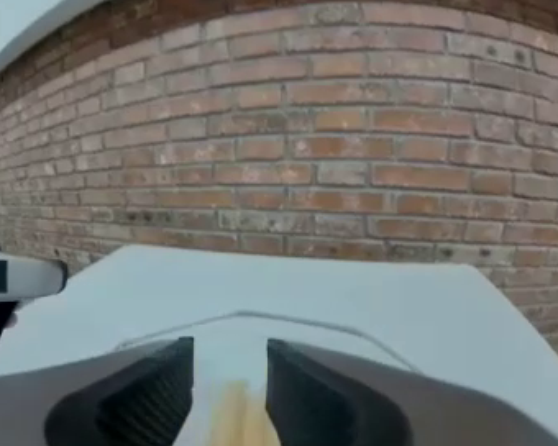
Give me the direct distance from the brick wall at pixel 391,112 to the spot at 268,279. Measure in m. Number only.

0.439

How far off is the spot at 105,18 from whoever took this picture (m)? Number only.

0.501

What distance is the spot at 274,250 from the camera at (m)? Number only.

0.646

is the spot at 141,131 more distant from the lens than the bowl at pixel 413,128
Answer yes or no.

not found

